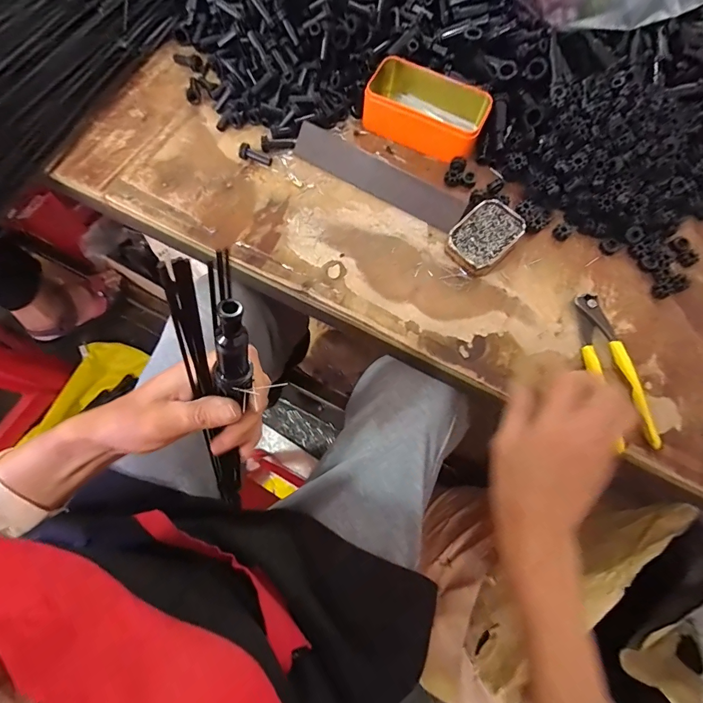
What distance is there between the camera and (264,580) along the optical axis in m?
0.419

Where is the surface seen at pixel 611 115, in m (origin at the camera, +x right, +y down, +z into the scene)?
(0.300, -0.271, 0.449)

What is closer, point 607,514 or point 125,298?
point 607,514

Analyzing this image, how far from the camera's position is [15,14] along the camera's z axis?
0.444 m

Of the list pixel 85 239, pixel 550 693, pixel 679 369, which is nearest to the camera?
pixel 550 693

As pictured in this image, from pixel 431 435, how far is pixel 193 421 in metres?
0.268

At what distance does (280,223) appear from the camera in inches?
17.67

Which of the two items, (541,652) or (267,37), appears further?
(267,37)

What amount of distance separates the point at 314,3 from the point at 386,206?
260 millimetres

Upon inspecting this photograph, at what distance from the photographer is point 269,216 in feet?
1.484

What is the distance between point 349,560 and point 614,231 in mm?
480

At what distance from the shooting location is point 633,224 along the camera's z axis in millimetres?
436

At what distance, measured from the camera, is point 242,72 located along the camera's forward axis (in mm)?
489

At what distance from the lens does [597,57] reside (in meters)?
0.478

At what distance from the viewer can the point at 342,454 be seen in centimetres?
47.0

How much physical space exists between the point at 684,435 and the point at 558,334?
152 millimetres

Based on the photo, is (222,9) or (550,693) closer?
(550,693)

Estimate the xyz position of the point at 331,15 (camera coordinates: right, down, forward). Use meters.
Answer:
(-0.025, -0.403, 0.468)

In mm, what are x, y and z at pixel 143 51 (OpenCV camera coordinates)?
(-268, -386, 502)

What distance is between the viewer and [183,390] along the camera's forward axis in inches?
10.76

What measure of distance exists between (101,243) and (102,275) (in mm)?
93

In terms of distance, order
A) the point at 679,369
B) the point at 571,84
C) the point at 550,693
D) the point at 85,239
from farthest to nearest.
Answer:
1. the point at 85,239
2. the point at 571,84
3. the point at 679,369
4. the point at 550,693

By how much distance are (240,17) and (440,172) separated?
1.037ft
